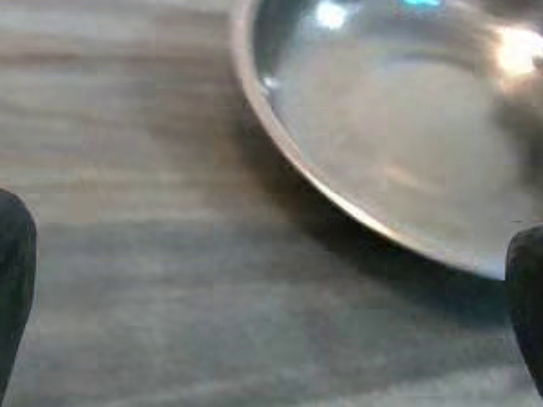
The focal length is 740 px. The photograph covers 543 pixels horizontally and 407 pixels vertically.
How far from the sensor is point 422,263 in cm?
24.1

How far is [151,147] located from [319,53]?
0.285ft

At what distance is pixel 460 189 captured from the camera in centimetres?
26.6

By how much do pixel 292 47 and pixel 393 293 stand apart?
107 mm

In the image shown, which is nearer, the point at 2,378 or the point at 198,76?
the point at 2,378

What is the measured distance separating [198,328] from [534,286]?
109mm

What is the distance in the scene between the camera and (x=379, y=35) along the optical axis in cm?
30.3

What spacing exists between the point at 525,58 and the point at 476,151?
2.17 inches

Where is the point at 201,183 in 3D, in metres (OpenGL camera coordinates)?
(-0.022, 0.006, -0.233)

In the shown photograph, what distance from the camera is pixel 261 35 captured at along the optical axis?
25.6 cm

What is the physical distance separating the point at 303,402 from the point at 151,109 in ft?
0.385

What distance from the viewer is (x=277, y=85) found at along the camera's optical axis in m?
0.269

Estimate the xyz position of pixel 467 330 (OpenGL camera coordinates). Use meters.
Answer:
(0.059, -0.038, -0.227)

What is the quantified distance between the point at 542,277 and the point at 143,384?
4.13 inches

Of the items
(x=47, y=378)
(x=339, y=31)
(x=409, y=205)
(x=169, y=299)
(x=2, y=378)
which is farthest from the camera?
(x=339, y=31)

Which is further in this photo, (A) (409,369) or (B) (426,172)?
(B) (426,172)

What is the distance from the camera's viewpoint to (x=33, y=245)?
0.335 feet

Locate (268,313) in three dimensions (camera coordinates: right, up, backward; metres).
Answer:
(-0.001, -0.030, -0.203)

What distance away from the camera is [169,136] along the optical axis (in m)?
0.245

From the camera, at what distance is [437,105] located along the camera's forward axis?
29.1 centimetres

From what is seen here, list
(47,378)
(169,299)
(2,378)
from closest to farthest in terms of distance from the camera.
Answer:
(2,378) → (47,378) → (169,299)

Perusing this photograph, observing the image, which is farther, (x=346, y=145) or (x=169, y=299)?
(x=346, y=145)

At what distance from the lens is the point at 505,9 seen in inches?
12.22
